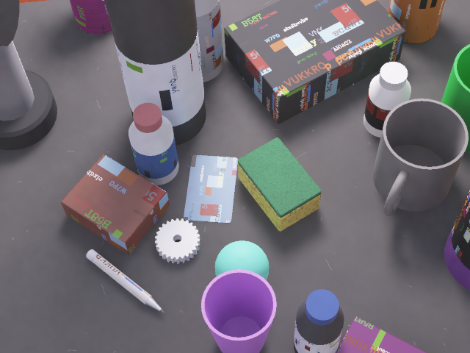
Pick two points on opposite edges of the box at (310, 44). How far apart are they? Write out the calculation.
Physical size ≈ 19.0 cm
Opposite edges: (244, 80), (382, 6)
Size in pixels = √((382 - 244)² + (80 - 6)²) = 157 px
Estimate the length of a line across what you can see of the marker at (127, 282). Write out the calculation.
Physical size ≈ 10.9 cm
Opposite edges: (88, 252), (164, 312)
Size in pixels = √((164 - 88)² + (312 - 252)²) = 97 px
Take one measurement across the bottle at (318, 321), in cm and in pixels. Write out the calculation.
Physical size ≈ 4.4 cm
Opposite edges: (296, 319), (343, 324)
Size in pixels = √((343 - 296)² + (324 - 319)²) = 47 px
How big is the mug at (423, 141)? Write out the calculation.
Physical size ≈ 12.5 cm
Opposite edges: (408, 210), (433, 100)
Size in pixels = √((433 - 408)² + (210 - 100)²) = 113 px
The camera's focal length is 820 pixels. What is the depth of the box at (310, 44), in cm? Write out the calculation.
Depth = focal length · physical size / size in pixels = 820 · 19.0 / 157 = 99.2 cm
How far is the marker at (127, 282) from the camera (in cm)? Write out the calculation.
Depth = focal length · physical size / size in pixels = 820 · 10.9 / 97 = 92.1 cm
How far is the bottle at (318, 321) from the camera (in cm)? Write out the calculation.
Depth = focal length · physical size / size in pixels = 820 · 4.4 / 47 = 76.8 cm
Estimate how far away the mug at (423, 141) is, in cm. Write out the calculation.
Depth = focal length · physical size / size in pixels = 820 · 12.5 / 113 = 90.7 cm
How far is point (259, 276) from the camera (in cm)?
78.5
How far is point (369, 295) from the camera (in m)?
0.87
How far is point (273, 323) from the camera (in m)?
0.86
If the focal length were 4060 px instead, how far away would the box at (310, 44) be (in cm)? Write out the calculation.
Depth = focal length · physical size / size in pixels = 4060 · 19.0 / 157 = 491.3 cm
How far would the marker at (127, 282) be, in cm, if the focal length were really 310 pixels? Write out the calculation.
Depth = focal length · physical size / size in pixels = 310 · 10.9 / 97 = 34.8 cm
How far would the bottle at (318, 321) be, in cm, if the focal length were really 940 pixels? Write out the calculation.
Depth = focal length · physical size / size in pixels = 940 · 4.4 / 47 = 88.0 cm
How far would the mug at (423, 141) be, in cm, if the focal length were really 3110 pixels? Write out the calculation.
Depth = focal length · physical size / size in pixels = 3110 · 12.5 / 113 = 344.0 cm
